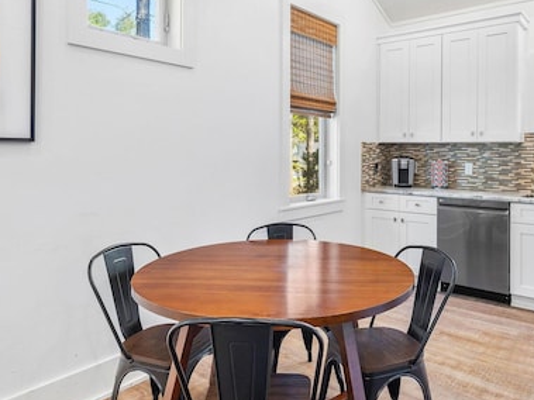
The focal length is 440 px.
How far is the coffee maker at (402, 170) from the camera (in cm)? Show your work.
Opposite edges: (403, 156), (403, 187)
Physical span ~ 32.3 cm
Span in the image = 187 - 156 = 31 px
Depth = focal length * physical span / span in the image = 440 * 32.3 / 31 = 458.5 cm
